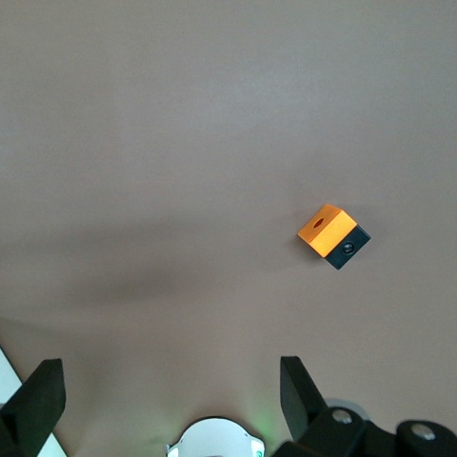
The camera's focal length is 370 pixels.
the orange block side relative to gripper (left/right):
right
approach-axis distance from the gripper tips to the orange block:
39.1 cm
